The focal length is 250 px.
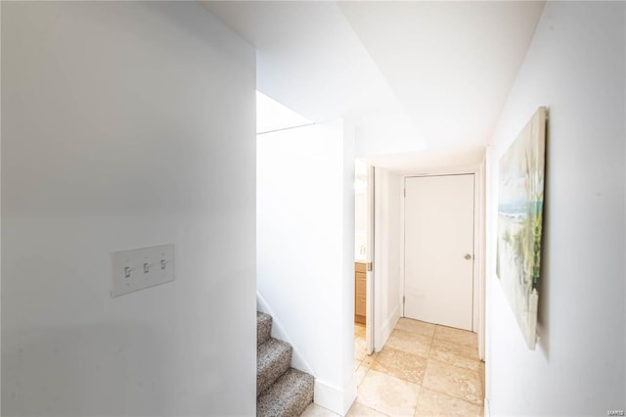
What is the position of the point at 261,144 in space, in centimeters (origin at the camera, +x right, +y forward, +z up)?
(-46, 229, 58)

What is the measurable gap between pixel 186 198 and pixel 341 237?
124cm

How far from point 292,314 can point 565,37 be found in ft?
6.99

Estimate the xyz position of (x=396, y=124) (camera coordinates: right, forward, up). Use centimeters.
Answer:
(65, 198, 65)

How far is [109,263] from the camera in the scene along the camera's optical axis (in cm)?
66

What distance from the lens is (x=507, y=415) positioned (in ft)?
3.82

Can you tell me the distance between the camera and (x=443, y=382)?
227 cm

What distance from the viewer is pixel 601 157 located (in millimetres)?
432

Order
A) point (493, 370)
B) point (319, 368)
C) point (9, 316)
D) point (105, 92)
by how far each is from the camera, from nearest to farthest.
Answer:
point (9, 316), point (105, 92), point (493, 370), point (319, 368)

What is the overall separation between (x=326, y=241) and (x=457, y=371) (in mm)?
1866

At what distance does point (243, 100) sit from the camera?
1.03 meters

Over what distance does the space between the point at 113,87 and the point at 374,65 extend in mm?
1004

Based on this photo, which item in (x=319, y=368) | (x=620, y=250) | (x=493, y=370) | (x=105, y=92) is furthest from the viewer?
(x=319, y=368)

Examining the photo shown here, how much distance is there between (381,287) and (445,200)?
4.62 ft

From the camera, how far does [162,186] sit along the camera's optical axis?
78 centimetres

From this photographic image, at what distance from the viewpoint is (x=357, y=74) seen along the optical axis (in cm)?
125

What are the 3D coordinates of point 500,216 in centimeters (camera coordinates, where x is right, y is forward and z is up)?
(92, 125, -4)

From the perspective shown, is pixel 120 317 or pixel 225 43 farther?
pixel 225 43

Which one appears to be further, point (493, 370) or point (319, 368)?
point (319, 368)

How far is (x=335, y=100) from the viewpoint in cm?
155

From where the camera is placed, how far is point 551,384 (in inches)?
24.8

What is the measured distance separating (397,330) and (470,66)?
3066 mm

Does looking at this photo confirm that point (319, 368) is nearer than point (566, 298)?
No
